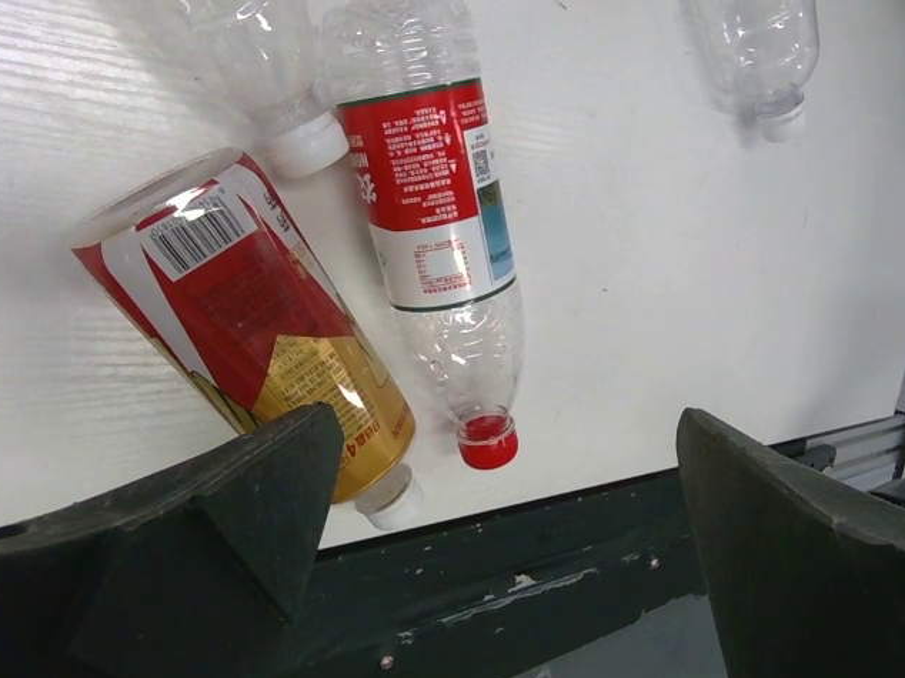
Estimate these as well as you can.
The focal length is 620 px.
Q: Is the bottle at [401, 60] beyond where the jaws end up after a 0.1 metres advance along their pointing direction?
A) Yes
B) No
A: A
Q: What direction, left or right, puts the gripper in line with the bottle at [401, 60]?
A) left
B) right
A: A
